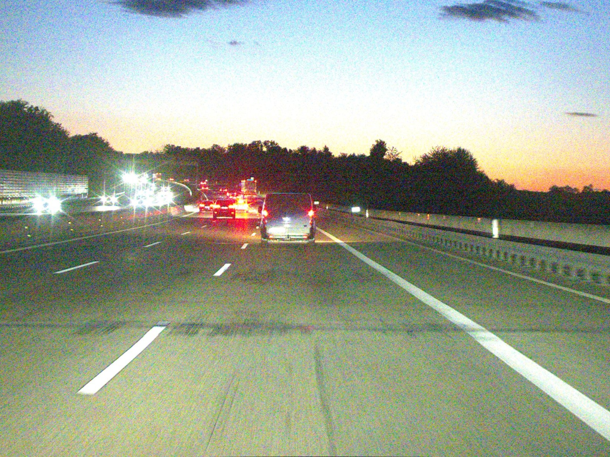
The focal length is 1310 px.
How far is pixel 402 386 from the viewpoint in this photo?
11326 mm

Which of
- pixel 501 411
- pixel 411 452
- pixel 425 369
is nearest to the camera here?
pixel 411 452

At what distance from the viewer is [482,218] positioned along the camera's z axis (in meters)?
49.0

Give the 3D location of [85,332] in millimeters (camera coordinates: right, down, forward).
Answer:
(-2610, 1231, 15527)

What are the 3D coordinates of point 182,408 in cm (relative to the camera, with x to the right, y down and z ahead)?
(-94, 136, 999)

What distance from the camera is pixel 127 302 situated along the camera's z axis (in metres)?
20.3

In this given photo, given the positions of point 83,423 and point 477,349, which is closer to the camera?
point 83,423

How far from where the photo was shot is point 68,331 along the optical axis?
1552 cm

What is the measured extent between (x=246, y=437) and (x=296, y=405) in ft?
4.66

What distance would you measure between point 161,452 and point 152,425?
43.0 inches

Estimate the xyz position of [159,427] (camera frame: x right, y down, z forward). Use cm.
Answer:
(-102, 138, 917)

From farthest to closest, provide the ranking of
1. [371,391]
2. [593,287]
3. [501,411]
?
[593,287], [371,391], [501,411]

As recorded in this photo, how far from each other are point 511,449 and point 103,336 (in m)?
7.64

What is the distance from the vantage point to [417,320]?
58.9ft

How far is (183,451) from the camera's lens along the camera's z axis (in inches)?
324

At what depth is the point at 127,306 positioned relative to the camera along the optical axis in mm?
19317

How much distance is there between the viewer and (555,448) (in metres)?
8.60

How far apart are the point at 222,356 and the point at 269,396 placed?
2.83 m

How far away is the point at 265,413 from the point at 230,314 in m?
8.36

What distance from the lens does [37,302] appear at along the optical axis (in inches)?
785

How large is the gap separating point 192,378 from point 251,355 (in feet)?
6.42

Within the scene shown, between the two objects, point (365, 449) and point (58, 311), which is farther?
point (58, 311)

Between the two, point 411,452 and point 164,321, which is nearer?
point 411,452
